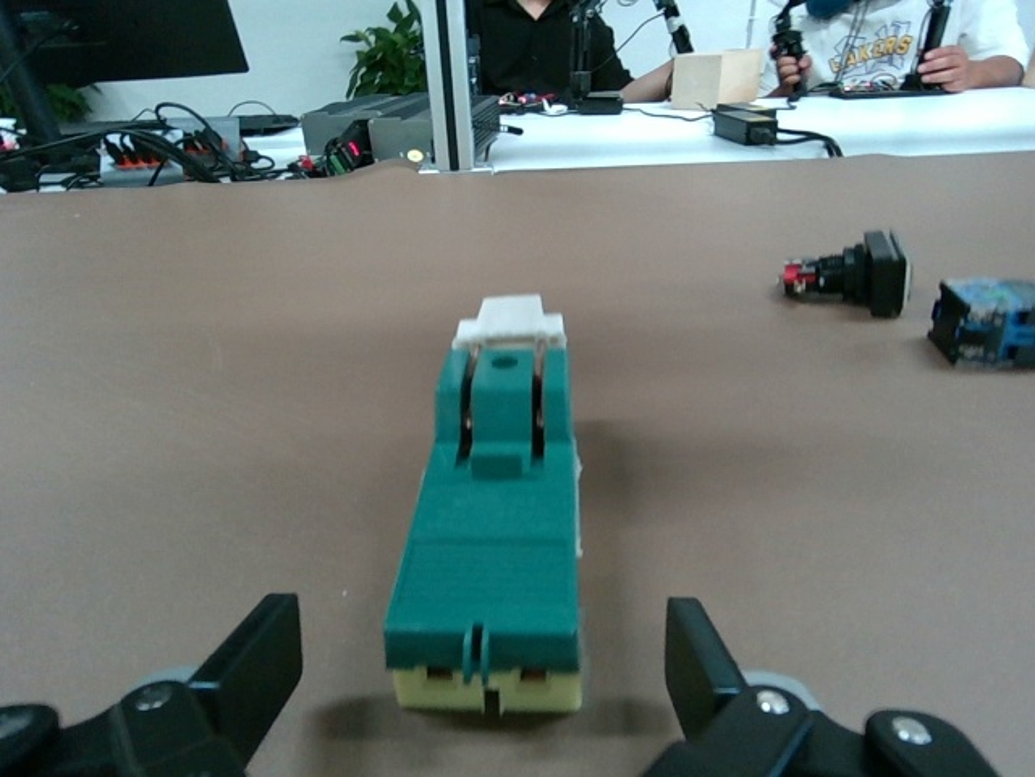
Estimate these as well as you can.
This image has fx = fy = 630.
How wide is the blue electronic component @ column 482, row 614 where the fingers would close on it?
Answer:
The blue electronic component @ column 482, row 614 measures 4.3 cm across.
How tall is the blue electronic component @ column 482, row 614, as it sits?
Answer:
The blue electronic component @ column 482, row 614 stands 5.1 cm high.
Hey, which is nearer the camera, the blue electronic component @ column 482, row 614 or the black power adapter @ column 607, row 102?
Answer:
Looking at the blue electronic component @ column 482, row 614 and the black power adapter @ column 607, row 102, what sits nearer the lens is the blue electronic component.
